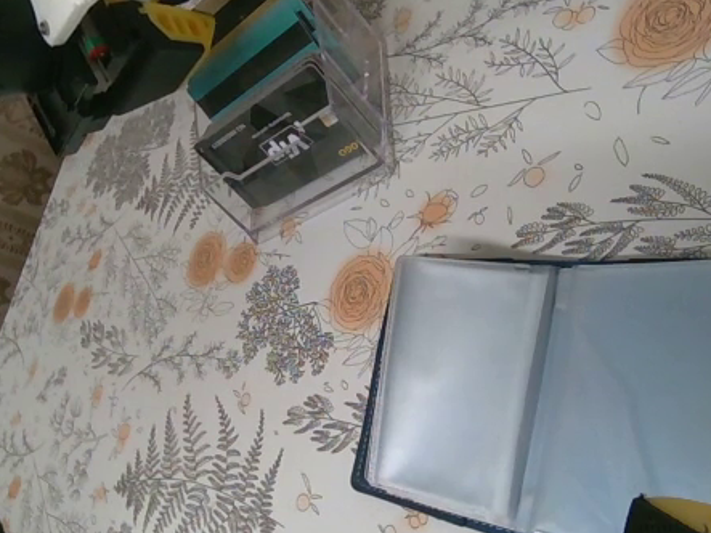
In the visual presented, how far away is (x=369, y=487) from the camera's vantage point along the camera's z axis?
26.3 cm

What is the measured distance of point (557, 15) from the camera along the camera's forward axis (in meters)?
0.29

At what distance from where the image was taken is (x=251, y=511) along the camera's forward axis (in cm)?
30.8

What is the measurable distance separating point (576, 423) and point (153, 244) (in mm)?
355

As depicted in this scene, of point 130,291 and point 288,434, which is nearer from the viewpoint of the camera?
point 288,434

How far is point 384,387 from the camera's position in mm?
250

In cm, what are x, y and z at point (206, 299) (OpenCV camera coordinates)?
(-9.7, 2.1, 40.0)

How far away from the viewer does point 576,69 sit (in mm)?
275

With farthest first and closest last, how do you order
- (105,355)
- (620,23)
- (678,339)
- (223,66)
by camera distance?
(105,355), (223,66), (620,23), (678,339)

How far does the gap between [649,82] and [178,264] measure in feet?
1.02

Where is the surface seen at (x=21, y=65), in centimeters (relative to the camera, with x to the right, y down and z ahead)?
(-13.7, -8.3, 25.0)

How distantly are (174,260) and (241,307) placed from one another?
0.327ft

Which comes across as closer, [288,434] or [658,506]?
[658,506]

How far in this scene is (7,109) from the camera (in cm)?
70.3

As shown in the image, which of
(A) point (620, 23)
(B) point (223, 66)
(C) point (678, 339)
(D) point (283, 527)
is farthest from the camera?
(B) point (223, 66)

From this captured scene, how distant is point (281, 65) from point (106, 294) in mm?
269

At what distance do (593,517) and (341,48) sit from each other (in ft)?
0.80

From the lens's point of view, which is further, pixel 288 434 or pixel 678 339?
pixel 288 434

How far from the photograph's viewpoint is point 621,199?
241mm

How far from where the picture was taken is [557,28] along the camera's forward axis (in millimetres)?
289

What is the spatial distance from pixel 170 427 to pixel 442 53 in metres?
0.27

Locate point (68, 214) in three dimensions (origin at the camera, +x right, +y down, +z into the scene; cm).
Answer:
(-29.3, -5.3, 62.0)

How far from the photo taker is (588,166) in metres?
0.26
